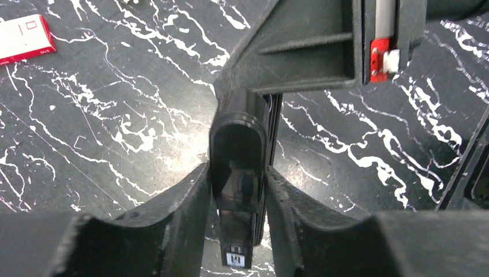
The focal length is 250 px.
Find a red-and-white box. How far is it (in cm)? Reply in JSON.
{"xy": [26, 40], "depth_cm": 25.4}
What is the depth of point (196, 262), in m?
0.109
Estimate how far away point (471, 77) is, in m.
0.357
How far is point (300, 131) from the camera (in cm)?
29.6
